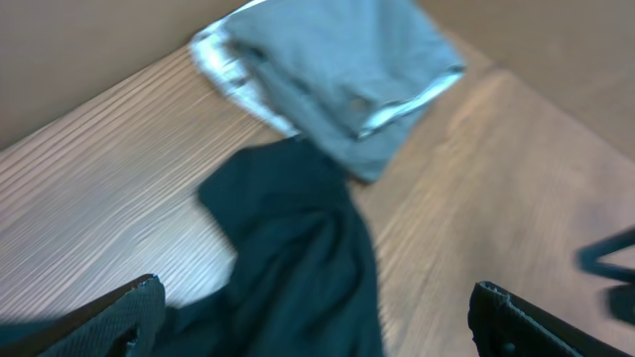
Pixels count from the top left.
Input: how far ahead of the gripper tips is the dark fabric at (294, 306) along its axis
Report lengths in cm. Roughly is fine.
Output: 16
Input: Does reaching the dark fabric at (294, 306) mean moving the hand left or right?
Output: left
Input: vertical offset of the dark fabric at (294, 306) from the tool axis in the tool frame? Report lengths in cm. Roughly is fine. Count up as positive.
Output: -18
